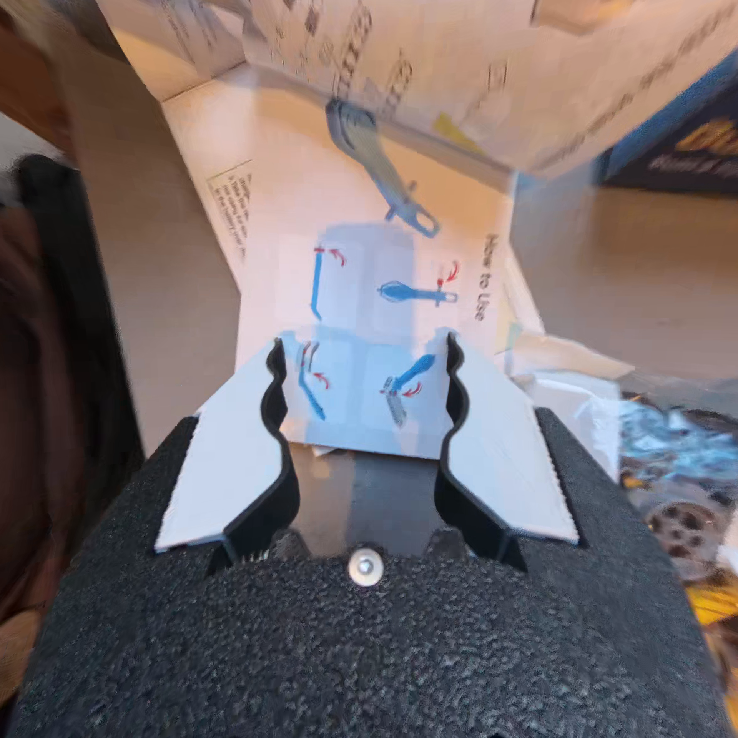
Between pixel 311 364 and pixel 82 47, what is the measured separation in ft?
0.679

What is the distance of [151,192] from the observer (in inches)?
6.45

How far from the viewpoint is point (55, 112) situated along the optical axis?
66.8 cm

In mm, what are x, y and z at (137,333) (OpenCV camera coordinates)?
(-125, -19, 167)

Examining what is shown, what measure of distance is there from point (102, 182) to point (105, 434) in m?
0.183

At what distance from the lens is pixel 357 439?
0.159 metres

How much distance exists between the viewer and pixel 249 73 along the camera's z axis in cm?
15.3

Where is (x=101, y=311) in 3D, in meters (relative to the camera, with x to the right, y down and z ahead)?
(-0.216, -0.046, 0.249)

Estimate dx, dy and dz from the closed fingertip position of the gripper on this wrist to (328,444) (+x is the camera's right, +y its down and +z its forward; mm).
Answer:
(-21, 53, 7)

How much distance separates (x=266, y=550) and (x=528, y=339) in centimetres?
13.1

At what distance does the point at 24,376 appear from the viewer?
0.222 meters

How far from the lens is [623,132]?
0.104 metres

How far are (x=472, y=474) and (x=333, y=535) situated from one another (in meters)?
0.119

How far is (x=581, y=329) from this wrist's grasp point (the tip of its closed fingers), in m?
0.107

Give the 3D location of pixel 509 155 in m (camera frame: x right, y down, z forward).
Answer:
(0.056, -0.085, 0.123)

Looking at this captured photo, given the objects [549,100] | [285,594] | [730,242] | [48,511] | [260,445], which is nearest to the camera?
[285,594]

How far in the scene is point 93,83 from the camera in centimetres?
16.3

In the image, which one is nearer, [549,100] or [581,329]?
[549,100]

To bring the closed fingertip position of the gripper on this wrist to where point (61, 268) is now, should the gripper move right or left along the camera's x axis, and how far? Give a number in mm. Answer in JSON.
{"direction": "left", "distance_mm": 250}

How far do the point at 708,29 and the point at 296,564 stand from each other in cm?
15.5

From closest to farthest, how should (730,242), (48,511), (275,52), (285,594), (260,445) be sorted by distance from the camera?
(285,594) → (260,445) → (275,52) → (730,242) → (48,511)

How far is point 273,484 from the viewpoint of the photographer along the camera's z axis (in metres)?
0.069

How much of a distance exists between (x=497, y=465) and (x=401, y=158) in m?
0.147

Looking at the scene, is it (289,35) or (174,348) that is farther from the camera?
(174,348)

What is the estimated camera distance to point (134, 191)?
0.539 feet

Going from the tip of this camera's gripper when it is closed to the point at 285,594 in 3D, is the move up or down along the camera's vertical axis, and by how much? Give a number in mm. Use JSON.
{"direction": "down", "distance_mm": 49}

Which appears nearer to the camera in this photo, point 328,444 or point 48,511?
point 328,444
